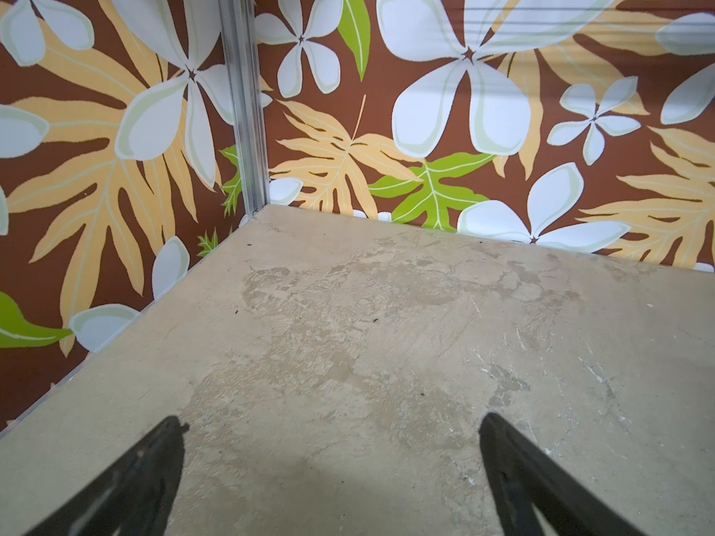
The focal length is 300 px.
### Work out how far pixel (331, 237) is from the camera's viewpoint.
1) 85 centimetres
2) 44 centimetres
2

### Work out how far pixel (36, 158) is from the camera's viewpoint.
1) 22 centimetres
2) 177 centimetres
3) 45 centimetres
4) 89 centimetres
1

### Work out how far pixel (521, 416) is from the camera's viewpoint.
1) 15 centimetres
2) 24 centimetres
2

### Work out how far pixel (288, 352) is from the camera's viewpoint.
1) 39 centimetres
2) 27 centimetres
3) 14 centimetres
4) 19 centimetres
2

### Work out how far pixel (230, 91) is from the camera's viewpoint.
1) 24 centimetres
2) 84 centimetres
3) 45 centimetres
3

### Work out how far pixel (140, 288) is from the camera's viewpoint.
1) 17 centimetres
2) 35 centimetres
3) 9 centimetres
2

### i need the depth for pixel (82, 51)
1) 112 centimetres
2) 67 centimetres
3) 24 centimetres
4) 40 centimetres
3

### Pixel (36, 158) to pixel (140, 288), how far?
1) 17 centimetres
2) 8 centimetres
1

